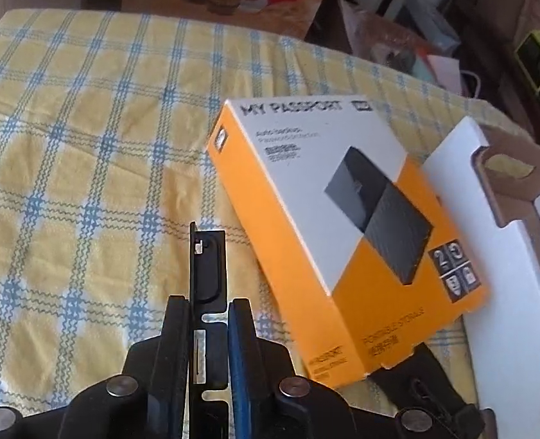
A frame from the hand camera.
the point at (273, 195) depth (from camera) - 169 millimeters
range to the point at (162, 117) - 222 millimeters
camera range to the point at (320, 266) - 155 millimeters
the point at (273, 195)–the point at (8, 232) distance - 123 millimeters
the point at (320, 266) ↔ the point at (87, 407) distance - 106 millimeters
depth diff the point at (8, 232) - the point at (87, 407) - 88 millimeters
